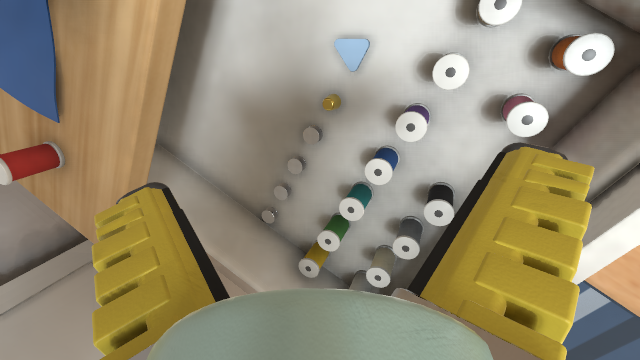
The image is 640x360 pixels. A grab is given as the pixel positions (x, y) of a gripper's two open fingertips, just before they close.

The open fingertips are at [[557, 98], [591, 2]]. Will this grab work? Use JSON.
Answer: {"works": false, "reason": "blocked"}

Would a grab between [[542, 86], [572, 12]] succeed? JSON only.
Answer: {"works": true}

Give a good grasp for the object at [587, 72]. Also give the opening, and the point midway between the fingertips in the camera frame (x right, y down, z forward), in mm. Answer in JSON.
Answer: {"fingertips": [[525, 39], [627, 69]], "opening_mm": 74, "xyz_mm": [197, -98, 244]}

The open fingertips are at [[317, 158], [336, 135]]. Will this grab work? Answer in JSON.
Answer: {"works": false, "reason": "misses"}

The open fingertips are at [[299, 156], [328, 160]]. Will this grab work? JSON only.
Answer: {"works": false, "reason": "misses"}

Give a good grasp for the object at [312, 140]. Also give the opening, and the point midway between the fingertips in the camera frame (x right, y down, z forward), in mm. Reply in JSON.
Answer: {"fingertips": [[299, 131], [329, 136]], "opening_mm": 39, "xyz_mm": [-7, -55, 373]}

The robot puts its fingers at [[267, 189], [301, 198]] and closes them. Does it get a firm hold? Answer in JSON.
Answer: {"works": true}

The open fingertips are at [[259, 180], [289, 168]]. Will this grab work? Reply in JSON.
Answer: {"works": false, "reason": "misses"}

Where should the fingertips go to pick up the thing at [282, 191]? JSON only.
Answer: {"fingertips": [[273, 178], [293, 201]]}

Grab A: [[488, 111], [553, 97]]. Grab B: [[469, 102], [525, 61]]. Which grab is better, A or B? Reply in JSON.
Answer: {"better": "A", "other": "misses"}

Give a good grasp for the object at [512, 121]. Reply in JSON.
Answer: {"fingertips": [[493, 130], [551, 92]]}

